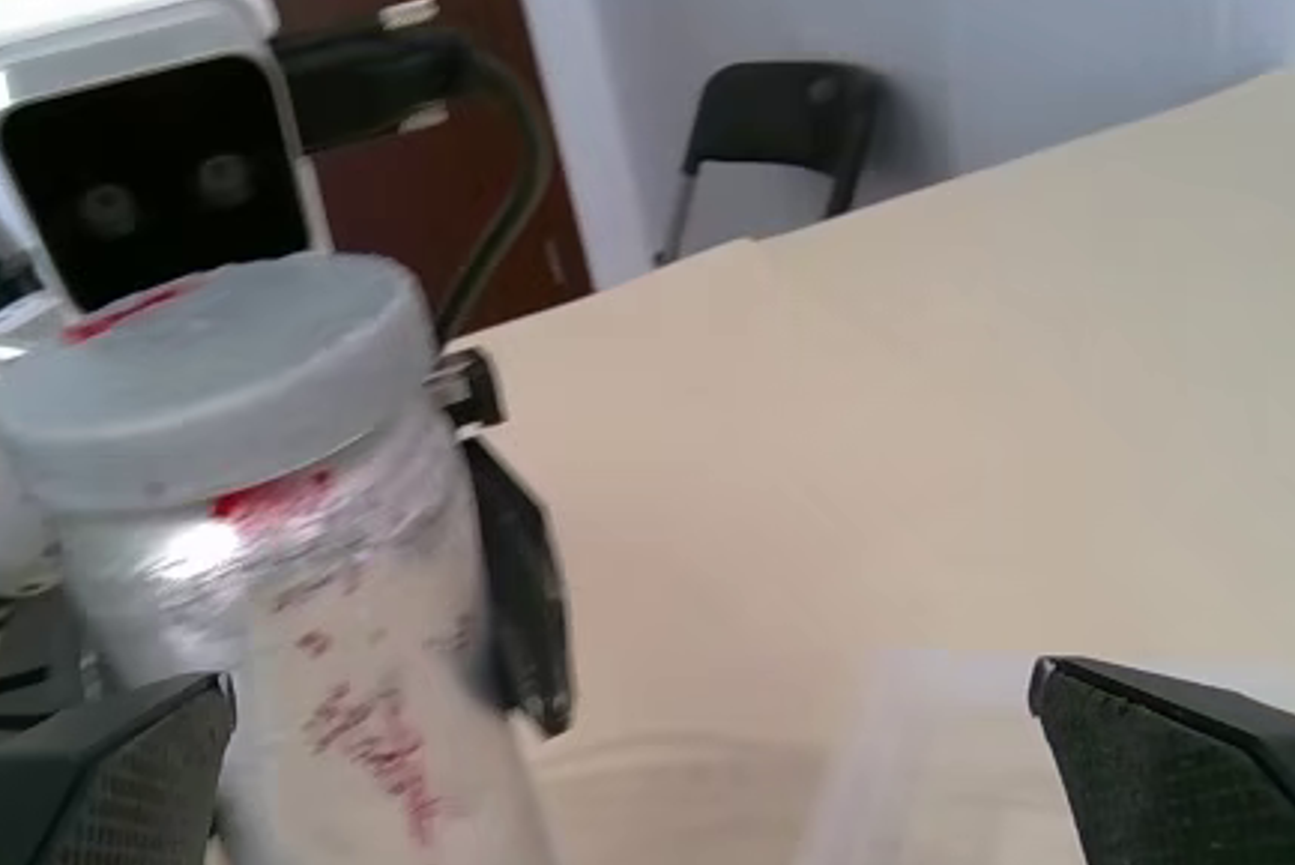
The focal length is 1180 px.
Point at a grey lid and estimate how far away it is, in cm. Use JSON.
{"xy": [222, 390], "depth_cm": 12.6}
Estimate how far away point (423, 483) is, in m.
0.14
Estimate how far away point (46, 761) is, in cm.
7.4
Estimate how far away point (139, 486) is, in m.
0.13
